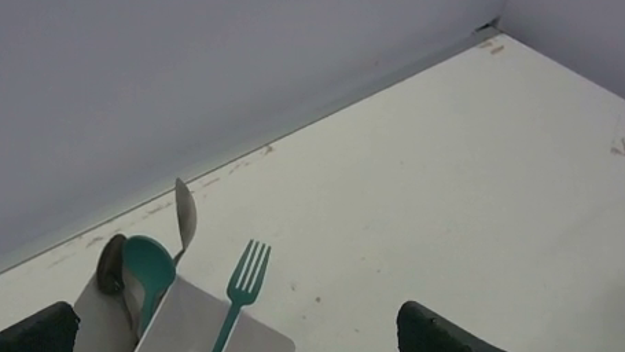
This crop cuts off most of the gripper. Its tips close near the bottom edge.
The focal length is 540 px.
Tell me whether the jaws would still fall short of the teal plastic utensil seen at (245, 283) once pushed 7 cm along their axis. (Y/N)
Y
